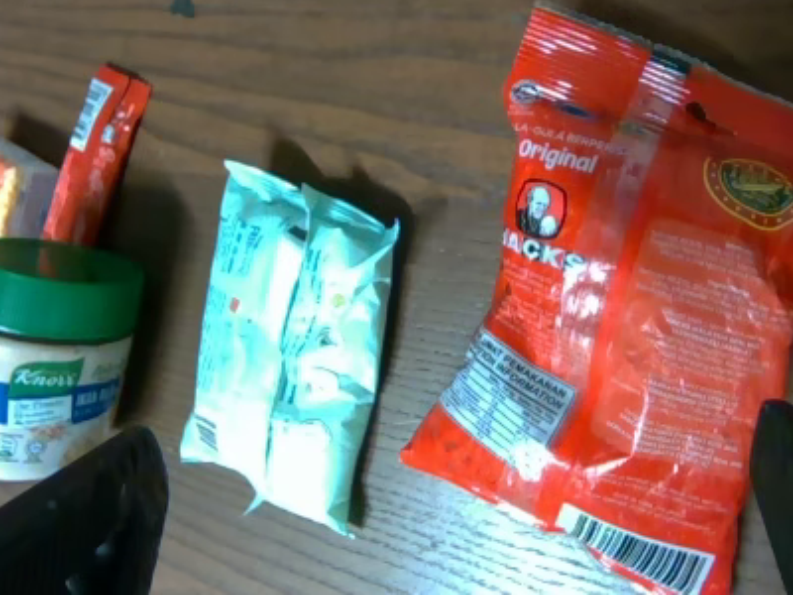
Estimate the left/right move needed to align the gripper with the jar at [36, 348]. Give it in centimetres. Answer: left by 15.3 centimetres
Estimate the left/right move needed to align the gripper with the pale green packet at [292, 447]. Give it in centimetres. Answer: left by 5.5 centimetres
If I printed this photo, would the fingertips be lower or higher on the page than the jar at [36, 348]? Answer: lower
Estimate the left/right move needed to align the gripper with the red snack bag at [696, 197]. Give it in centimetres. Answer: right by 6.7 centimetres
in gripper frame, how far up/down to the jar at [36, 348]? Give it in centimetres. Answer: down by 6.7 centimetres
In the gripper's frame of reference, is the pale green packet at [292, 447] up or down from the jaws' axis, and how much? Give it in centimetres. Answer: down by 9.5 centimetres
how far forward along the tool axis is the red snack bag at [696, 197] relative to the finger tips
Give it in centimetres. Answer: 8.8 centimetres
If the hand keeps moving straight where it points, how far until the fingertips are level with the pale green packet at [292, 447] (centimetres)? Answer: 10.7 centimetres
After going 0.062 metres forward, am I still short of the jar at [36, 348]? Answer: yes
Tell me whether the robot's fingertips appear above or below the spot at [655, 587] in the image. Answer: above
